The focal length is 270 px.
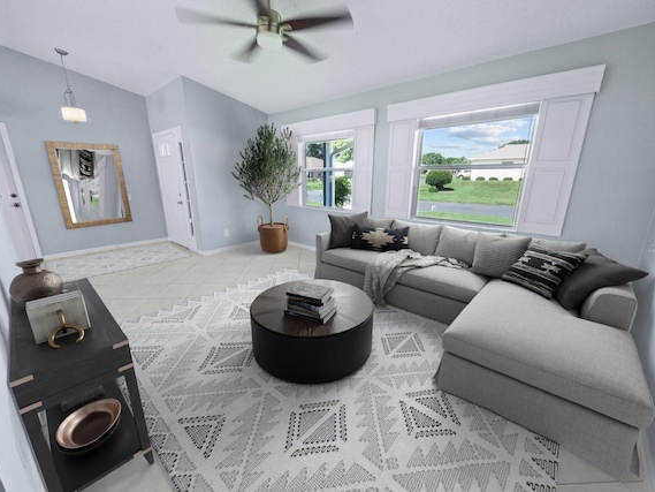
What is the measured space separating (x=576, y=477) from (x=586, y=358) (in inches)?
20.6

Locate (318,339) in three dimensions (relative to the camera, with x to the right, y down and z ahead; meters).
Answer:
(-0.06, 0.55, 1.60)

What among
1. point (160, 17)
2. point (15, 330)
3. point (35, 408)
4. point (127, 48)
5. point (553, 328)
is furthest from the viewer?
point (127, 48)

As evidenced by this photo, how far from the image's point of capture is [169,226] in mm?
5148

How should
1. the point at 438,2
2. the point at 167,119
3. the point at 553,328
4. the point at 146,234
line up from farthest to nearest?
the point at 146,234, the point at 167,119, the point at 438,2, the point at 553,328

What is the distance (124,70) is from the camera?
12.4 ft

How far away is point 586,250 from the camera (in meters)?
2.22

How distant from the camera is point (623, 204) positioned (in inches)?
90.1

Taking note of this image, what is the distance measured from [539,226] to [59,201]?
6.47 metres

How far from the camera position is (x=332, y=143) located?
4.31 metres

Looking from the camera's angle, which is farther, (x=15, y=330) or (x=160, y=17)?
(x=160, y=17)

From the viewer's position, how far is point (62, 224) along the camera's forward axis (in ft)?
13.8

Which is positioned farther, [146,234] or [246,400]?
[146,234]

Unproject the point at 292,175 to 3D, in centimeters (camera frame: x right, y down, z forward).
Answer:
(-59, -119, 457)

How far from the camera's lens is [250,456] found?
131cm

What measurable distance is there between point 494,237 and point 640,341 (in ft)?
3.68

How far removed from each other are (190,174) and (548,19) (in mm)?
4396

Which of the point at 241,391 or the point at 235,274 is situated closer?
the point at 241,391

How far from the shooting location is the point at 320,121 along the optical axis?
409 cm

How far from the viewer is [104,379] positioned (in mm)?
1076

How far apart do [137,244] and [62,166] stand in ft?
5.13

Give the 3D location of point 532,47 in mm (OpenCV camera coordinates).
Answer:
(1840, -1781, 2442)

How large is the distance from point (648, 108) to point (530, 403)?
244cm
